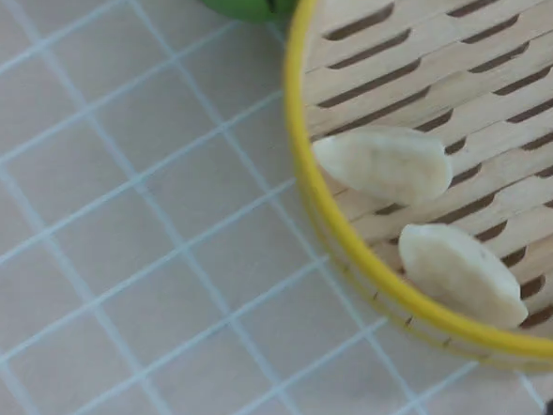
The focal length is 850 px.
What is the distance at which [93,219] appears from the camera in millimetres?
390

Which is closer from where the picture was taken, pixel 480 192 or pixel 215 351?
pixel 480 192

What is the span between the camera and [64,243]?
1.276ft

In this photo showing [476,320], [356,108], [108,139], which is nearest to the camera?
[476,320]

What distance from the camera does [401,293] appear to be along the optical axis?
31.6cm

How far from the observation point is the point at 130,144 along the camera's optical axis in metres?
0.396

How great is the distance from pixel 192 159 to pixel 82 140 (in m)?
0.050

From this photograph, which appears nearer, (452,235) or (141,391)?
(452,235)

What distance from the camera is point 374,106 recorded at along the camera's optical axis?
1.172 feet

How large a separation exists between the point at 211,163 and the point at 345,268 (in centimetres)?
8.2

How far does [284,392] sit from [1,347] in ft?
0.410

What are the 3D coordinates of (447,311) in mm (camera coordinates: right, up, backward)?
(64, -39, -314)

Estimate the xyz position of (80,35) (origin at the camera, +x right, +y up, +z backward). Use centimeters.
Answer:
(-9.0, 7.9, -40.6)

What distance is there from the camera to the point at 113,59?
40.4cm

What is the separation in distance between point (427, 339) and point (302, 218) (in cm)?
7.9

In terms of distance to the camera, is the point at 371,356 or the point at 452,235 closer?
the point at 452,235

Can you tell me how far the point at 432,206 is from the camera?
0.342m

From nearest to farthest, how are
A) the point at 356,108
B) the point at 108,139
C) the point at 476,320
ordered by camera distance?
1. the point at 476,320
2. the point at 356,108
3. the point at 108,139

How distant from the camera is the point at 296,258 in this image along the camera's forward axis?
0.382m

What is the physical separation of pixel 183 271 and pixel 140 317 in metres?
0.028

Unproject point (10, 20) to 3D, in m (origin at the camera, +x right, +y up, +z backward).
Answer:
(-0.121, 0.085, -0.409)

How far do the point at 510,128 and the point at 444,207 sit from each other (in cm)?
4.5

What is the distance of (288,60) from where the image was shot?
0.332 m
